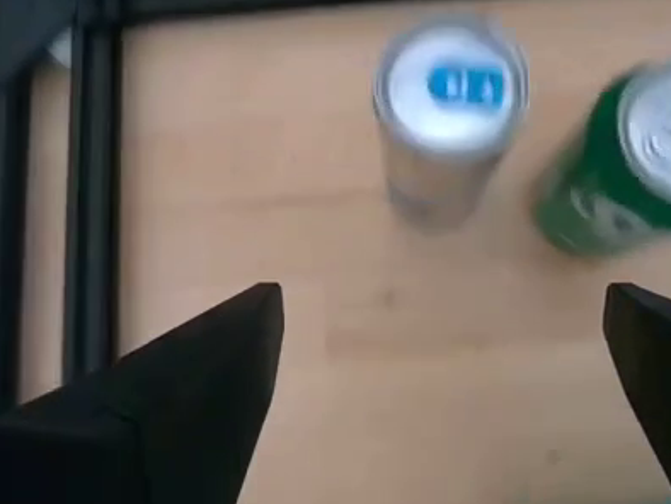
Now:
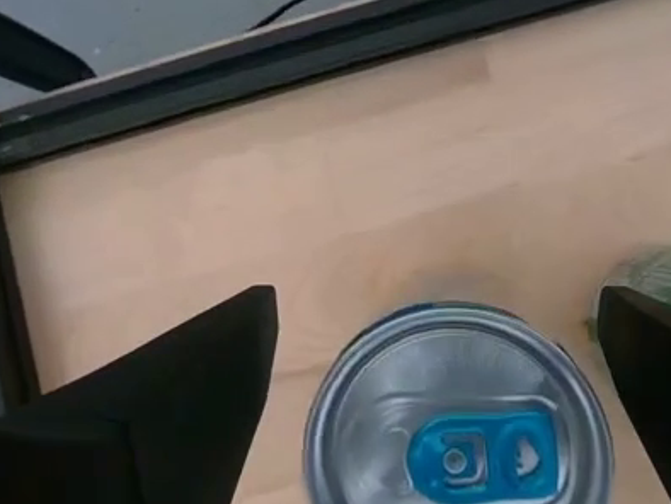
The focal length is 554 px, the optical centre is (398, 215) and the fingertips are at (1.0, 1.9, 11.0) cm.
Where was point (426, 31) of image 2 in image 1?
out of view
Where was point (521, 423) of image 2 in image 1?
[487, 70]
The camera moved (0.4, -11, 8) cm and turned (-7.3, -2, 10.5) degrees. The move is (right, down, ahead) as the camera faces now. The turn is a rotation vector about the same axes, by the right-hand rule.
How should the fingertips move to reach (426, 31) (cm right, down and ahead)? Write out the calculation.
In image 1: out of view, so can't triangulate
Depth by eye ≈ 22.2 cm
Right of the camera = (x - centre x) × depth / focal length = (426 - 398) × 22.2 / 554 = 1.1 cm
Down from the camera = (y - centre y) × depth / focal length = (31 - 215) × 22.2 / 554 = -7.4 cm
From the fingertips = (right, down, depth) - fingertips = (1.1, -7.4, 22.2) - (1.0, 1.9, 11.0) = (0.1, -9.3, 11.2) cm
Is that point where the fingertips would close? no
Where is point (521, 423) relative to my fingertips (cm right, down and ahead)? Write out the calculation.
In image 1: (487, 70)
Lens distortion: small
Without the rotation = (487, 70) rotated by (7.3, 2, -10.5) degrees = (475, -26)
Disparity in y = -26 - 423 = -449 px
Pixels from centre = -26 - 215 = -241 px
Depth = (focal length × move down - pixels from centre × move ahead) / disparity = (554 × (-11) - (-241) × 8) / (-449) = (-6094 - (-1928)) / (-449) = -4166 / (-449) = 9.3 cm
Right of the camera = (x - centre x) × depth / focal length = (521 - 398) × 9.3 / 554 = 2.1 cm
Down from the camera = (y - centre y) × depth / focal length = (423 - 215) × 9.3 / 554 = 3.5 cm
From the fingertips = (right, down, depth) - fingertips = (2.1, 3.5, 9.3) - (1.0, 1.9, 11.0) = (1.1, 1.6, -1.7) cm
Is that point where the fingertips would close? yes
